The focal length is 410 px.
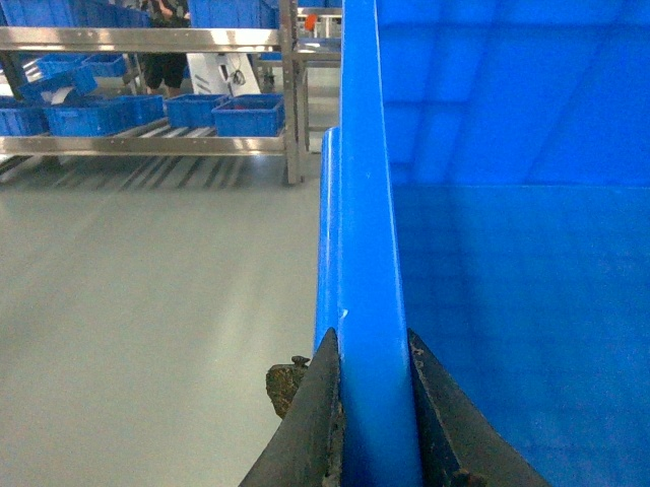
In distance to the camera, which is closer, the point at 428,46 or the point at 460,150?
the point at 428,46

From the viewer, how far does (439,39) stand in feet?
0.72

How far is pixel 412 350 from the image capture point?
0.09m

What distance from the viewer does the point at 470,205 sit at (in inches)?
12.53

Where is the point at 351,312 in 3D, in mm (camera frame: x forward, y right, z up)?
(94, 4, -14)

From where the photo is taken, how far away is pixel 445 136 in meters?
0.28

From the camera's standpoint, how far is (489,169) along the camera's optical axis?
311 millimetres

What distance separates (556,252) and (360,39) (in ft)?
0.72

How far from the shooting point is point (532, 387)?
245 millimetres

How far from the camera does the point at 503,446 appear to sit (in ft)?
0.22

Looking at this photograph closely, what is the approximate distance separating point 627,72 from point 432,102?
0.11 m

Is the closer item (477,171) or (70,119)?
(477,171)

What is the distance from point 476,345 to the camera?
259 millimetres

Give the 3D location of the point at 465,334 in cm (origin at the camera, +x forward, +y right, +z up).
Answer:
(26.3, 8.4, -5.3)

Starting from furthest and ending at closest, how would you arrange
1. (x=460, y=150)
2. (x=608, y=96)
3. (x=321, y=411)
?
(x=460, y=150), (x=608, y=96), (x=321, y=411)

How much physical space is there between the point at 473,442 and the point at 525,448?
195mm

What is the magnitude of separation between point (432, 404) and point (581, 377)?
0.737ft

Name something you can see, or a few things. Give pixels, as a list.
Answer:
- person (163, 60)
- steel shelf rack (142, 144)
